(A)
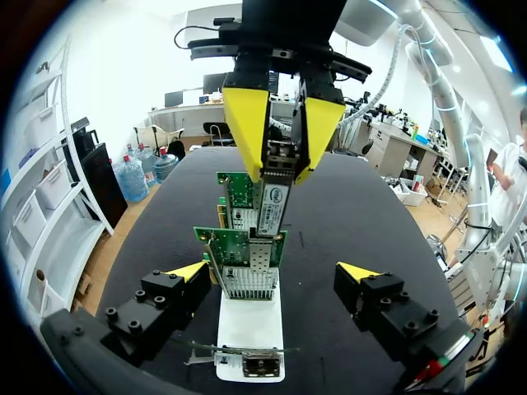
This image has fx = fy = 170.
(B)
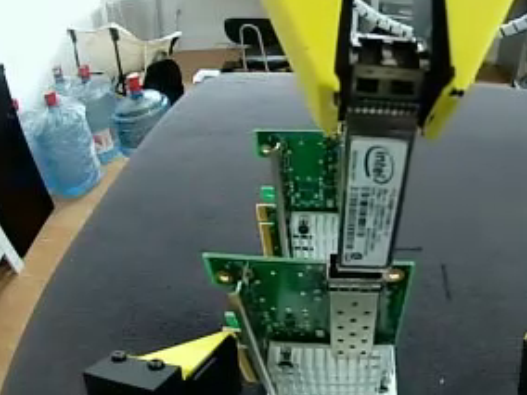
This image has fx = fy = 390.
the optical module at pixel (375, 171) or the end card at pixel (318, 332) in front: The optical module.
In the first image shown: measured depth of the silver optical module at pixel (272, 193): 9 centimetres.
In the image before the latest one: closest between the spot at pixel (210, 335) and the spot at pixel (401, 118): The spot at pixel (210, 335).
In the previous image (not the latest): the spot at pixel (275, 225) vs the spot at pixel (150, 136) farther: The spot at pixel (150, 136).
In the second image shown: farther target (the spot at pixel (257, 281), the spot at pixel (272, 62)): The spot at pixel (272, 62).
